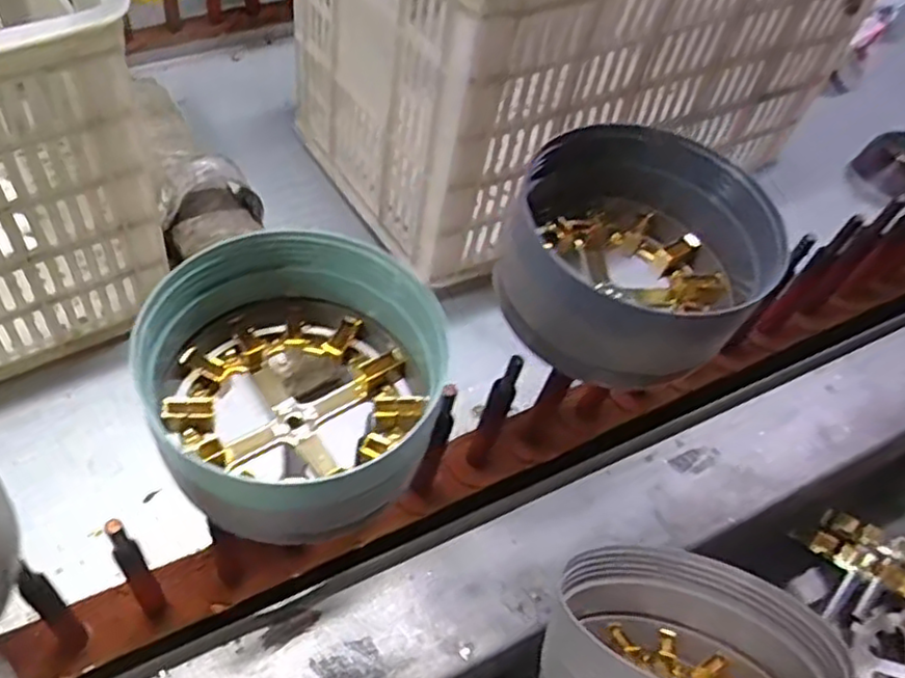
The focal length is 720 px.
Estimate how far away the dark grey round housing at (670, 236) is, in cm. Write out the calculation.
Opposite edges: (493, 266), (787, 264)
Actual size ≈ 16.1 cm
Size in the image = √((787 - 493)² + (266 - 264)²) = 294 px
Distance from the camera = focal length × actual size / size in the image = 720 × 16.1 / 294 = 39.4 cm
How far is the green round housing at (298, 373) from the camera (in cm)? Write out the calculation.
Opposite edges: (129, 363), (449, 363)
Actual size ≈ 15.5 cm
Size in the image = 449 - 129 = 320 px
Distance from the camera = focal length × actual size / size in the image = 720 × 15.5 / 320 = 34.9 cm
